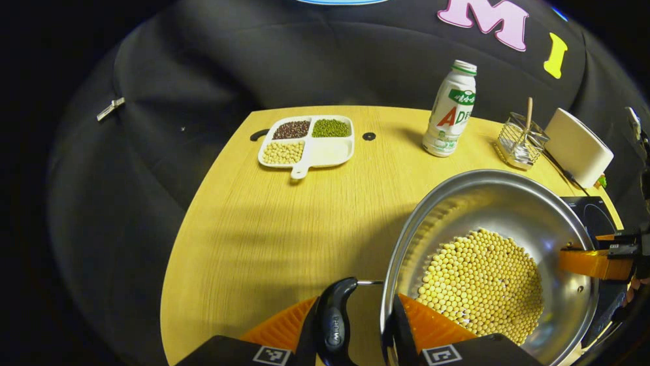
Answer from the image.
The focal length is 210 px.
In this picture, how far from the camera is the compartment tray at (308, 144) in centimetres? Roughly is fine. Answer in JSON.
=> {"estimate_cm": 34}
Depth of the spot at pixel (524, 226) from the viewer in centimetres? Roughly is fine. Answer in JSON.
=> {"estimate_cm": 17}
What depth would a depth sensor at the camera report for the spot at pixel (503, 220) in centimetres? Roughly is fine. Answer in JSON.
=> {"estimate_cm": 18}
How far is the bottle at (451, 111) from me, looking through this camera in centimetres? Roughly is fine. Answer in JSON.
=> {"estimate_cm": 27}
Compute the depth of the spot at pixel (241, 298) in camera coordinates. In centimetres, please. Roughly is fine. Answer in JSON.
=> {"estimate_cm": 18}
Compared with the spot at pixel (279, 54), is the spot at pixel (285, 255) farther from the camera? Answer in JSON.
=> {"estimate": false}
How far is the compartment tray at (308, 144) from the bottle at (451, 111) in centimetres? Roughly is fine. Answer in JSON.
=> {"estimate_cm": 24}
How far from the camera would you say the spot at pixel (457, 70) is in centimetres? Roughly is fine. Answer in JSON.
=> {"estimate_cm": 22}
